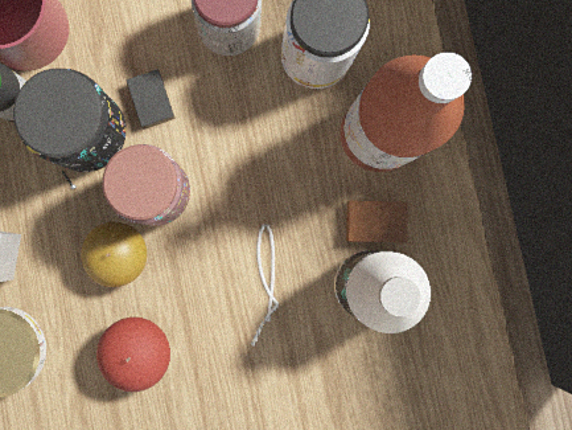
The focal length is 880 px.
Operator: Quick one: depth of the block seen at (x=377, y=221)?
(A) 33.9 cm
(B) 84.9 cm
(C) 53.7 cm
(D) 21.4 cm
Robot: B
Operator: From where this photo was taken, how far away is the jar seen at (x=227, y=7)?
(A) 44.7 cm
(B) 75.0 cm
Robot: B
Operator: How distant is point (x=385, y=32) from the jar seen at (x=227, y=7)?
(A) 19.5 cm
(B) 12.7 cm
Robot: A
